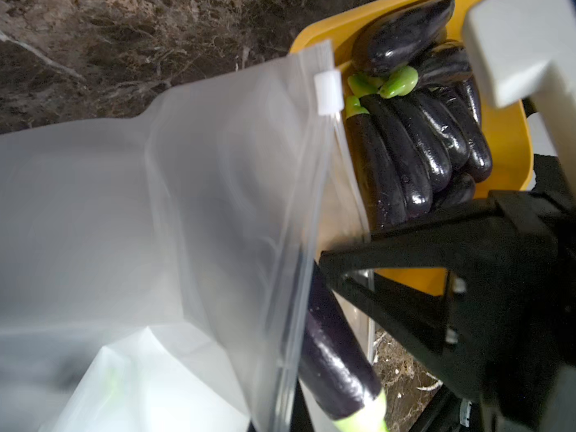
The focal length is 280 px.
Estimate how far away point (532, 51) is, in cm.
7.1
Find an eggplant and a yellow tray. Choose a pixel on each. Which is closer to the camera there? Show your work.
Eggplant: pixel (398, 37), depth ≈ 24.9 cm
Yellow tray: pixel (505, 127), depth ≈ 38.2 cm
Compare the depths: 24.9 < 38.2
Answer: eggplant
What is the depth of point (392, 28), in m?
0.246
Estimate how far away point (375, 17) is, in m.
0.239
